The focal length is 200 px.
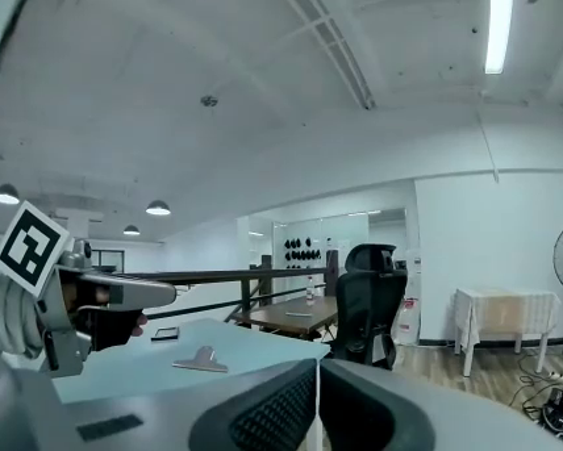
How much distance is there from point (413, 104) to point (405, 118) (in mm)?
277

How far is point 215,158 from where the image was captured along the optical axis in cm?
419.1

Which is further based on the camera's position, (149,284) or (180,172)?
(180,172)

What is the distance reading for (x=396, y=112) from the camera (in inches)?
94.18

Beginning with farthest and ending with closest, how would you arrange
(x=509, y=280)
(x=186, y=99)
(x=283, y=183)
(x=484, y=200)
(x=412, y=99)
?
(x=283, y=183) → (x=186, y=99) → (x=412, y=99) → (x=484, y=200) → (x=509, y=280)

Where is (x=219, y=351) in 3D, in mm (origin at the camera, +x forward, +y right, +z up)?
(581, -225, -407)

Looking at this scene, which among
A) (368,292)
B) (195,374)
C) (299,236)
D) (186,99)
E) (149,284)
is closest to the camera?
(149,284)

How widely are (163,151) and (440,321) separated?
5.060 m

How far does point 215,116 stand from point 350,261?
316.2 centimetres

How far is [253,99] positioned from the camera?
2789 mm

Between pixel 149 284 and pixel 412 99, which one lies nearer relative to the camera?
pixel 149 284

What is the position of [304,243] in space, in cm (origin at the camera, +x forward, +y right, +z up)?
(503.7, 57.9, -46.7)

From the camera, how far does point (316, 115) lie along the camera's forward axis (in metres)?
3.150

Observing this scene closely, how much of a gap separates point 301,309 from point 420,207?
1.880m

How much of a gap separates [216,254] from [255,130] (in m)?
2.638

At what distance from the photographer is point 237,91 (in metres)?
2.623

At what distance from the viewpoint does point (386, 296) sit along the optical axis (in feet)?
3.018

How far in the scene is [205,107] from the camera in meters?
2.818

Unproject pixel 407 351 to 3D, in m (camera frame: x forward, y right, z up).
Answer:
(1.594, 1.334, -1.369)

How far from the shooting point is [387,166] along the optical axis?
7.675 feet

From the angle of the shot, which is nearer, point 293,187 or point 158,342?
point 158,342

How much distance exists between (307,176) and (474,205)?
2.350 m

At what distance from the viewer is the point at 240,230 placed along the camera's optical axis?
4.212 m
